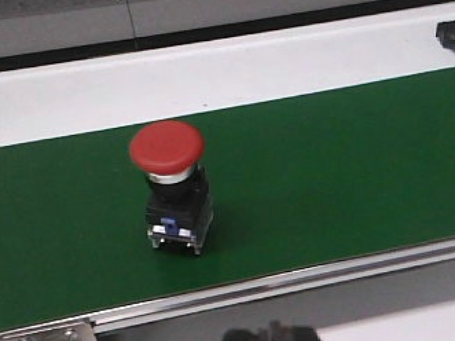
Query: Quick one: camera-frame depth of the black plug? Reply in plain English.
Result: Seen from the camera, the black plug lies at a depth of 24.5 inches.
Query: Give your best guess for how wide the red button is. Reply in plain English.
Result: Width-wise, the red button comes in at 1.5 inches.
